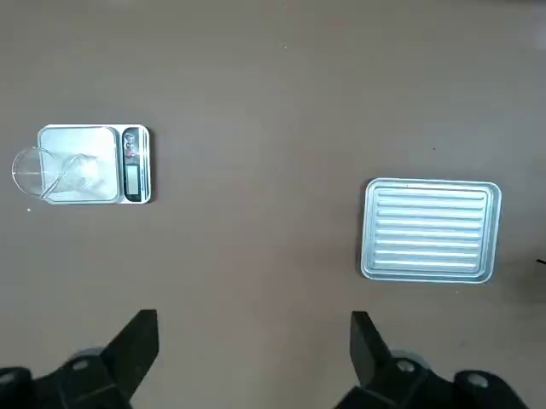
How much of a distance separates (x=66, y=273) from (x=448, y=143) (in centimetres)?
79.4

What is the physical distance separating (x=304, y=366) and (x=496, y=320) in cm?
39.9

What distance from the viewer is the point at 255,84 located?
0.616 metres

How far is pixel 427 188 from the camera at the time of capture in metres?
0.630

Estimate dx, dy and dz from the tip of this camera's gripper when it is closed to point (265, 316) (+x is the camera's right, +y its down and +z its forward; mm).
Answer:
(-9, 167, 512)

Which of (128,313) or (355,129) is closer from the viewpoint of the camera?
(355,129)

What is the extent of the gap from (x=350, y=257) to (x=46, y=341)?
65.0 centimetres

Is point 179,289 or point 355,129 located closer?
point 355,129

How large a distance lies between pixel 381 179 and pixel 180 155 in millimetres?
385

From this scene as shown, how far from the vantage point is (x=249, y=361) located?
0.680 meters

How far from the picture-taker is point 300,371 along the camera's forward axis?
0.681 metres

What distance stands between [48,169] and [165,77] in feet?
0.878

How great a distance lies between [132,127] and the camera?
0.617m

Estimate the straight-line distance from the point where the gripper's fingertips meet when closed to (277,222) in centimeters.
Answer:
49.1

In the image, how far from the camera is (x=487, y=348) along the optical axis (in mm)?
668

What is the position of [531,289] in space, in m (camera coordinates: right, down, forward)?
(0.511, 0.160, 0.652)

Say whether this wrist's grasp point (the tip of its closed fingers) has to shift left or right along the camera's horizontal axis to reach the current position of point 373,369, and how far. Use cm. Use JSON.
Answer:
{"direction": "right", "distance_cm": 4.0}

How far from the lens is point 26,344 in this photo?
684mm

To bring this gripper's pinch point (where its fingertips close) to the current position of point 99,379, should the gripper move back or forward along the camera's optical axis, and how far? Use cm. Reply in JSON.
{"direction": "back", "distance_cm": 6.7}

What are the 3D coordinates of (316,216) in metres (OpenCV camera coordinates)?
(0.082, 0.013, 0.643)

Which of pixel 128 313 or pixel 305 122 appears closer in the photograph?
pixel 305 122

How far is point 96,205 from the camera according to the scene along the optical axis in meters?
0.648

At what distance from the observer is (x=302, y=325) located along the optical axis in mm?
669

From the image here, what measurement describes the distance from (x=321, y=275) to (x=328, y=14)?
1.614 ft

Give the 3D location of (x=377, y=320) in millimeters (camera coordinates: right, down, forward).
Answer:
(208, 225, 665)
